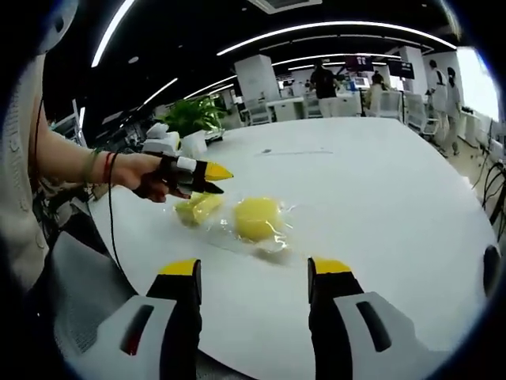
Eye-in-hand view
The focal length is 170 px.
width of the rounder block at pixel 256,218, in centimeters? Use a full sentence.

The physical width of the rounder block at pixel 256,218 comes out to 7.8 centimetres.

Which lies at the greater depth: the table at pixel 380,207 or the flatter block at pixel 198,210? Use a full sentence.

Of the table and the flatter block at pixel 198,210, the camera is farther from the flatter block.

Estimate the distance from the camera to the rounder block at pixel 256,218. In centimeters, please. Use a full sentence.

The rounder block at pixel 256,218 has a depth from the camera of 26.5 centimetres.

